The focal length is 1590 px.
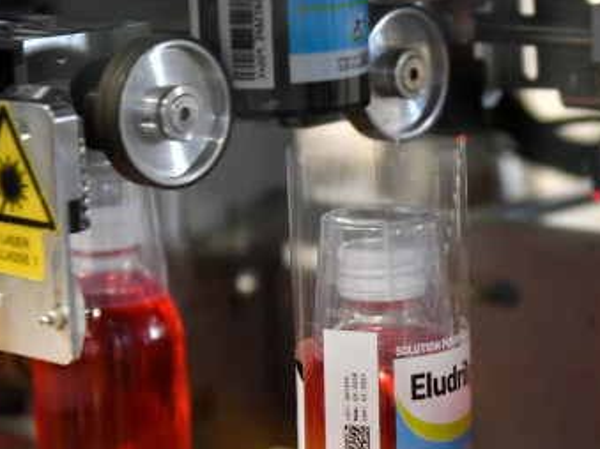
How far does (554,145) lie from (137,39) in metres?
0.46

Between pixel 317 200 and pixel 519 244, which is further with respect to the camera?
pixel 519 244

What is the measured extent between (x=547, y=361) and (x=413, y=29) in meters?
0.30

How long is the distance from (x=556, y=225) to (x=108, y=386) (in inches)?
13.2

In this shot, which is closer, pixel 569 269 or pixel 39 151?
pixel 39 151

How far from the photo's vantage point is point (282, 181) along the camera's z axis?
1.20m

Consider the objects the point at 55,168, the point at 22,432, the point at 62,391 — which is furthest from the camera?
the point at 22,432

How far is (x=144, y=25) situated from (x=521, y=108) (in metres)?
0.38

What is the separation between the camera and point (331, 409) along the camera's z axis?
0.78 m

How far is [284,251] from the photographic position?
3.95 ft

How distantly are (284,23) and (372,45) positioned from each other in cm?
10

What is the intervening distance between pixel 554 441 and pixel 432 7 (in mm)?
327

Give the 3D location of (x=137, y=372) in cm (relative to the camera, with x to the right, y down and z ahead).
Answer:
(-10, 9, 94)

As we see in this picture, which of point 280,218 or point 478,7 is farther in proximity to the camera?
point 280,218

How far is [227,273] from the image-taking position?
3.87 feet

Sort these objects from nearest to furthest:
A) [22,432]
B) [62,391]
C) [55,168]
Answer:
[55,168] < [62,391] < [22,432]

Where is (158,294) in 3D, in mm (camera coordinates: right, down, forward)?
(-85, 42, 960)

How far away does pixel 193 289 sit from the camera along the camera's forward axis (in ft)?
3.80

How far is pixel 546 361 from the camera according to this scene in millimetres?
1105

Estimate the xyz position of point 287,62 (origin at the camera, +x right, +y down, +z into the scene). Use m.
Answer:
(-0.01, -0.08, 0.81)

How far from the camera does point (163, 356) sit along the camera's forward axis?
95cm

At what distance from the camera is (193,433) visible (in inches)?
46.3

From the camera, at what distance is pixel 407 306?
2.58 feet
